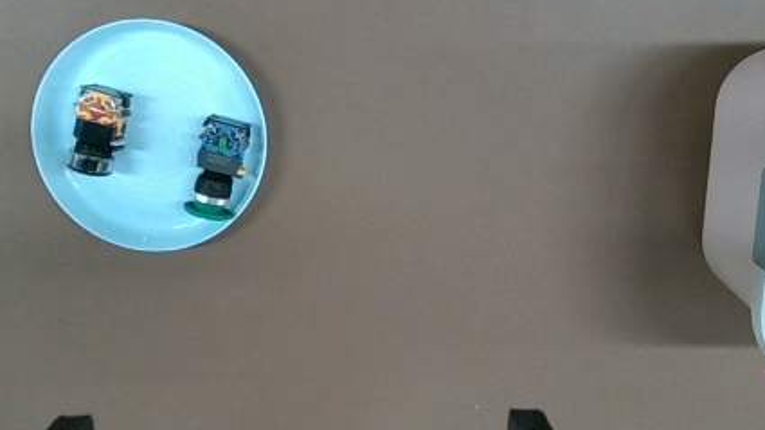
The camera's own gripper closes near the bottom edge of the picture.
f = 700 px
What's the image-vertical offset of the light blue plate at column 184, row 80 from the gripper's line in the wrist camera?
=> 9 cm up.
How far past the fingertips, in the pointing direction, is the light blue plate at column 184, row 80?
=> 40 cm.
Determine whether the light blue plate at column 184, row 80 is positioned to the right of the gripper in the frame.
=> No.
